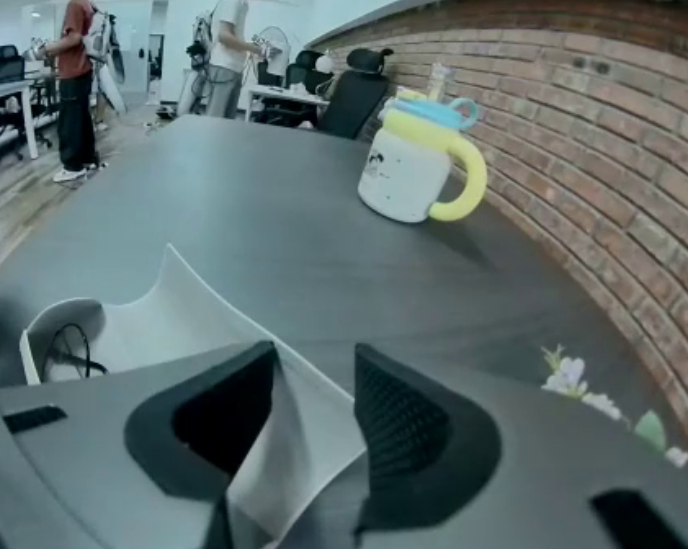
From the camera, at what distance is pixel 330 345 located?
0.172 m

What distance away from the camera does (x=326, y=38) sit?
204.0 cm

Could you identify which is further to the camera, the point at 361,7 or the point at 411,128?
the point at 361,7

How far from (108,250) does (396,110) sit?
0.355 metres

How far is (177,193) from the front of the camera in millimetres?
235

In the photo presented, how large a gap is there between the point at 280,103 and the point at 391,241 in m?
1.941

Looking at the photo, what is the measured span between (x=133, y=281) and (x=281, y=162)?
1.057ft

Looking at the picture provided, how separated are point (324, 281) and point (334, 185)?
21.7 cm

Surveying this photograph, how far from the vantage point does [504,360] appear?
208mm

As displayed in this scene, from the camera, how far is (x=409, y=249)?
297mm

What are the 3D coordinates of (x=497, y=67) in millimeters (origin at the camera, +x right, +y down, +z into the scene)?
(542, -645, 586)

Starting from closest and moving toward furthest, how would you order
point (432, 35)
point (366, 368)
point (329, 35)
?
point (366, 368), point (432, 35), point (329, 35)

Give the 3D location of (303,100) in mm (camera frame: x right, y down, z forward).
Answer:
(-274, -1273, 1511)

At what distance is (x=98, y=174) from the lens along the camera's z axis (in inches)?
8.26

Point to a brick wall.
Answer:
(633, 142)

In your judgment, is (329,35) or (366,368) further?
(329,35)

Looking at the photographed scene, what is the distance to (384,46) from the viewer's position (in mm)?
1144

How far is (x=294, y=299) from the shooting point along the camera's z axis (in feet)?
0.623
